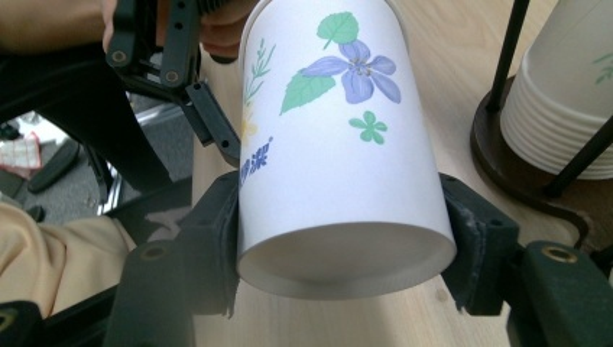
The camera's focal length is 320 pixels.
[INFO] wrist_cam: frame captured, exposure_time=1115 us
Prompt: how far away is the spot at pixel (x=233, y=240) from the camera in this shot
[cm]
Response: 6.9 centimetres

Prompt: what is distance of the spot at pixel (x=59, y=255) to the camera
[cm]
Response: 26.8 centimetres

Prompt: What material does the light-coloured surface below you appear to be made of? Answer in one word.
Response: Wood

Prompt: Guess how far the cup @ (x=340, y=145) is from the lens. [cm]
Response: 5.9 centimetres

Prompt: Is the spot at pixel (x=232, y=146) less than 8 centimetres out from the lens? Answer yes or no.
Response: no

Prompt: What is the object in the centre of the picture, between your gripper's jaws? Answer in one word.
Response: Cup

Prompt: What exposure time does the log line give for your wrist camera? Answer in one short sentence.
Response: The log gives an exposure time of 1115 us.

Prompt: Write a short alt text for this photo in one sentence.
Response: A gripper holds an upside-down white paper cup decorated with flowers above a light wooden table.

